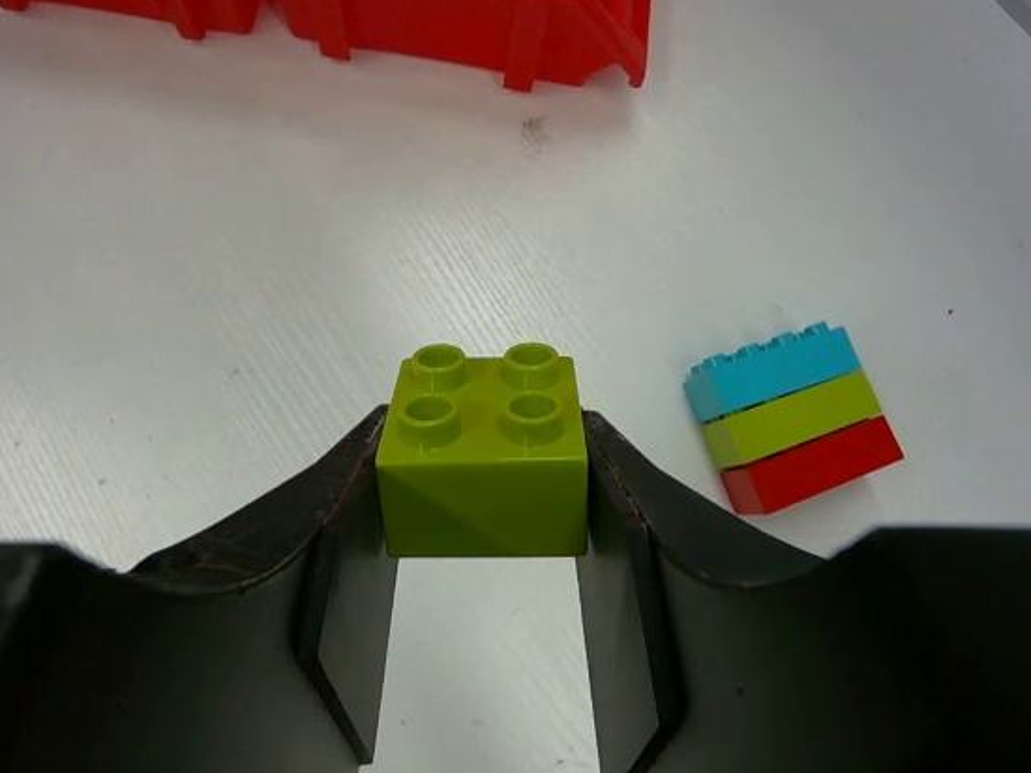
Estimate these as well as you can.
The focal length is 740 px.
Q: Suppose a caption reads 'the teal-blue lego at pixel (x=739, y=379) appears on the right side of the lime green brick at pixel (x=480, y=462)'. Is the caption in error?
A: no
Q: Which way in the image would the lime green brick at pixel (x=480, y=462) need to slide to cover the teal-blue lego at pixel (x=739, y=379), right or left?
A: right
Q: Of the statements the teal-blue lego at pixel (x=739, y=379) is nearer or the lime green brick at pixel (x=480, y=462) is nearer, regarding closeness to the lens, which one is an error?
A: the teal-blue lego is nearer
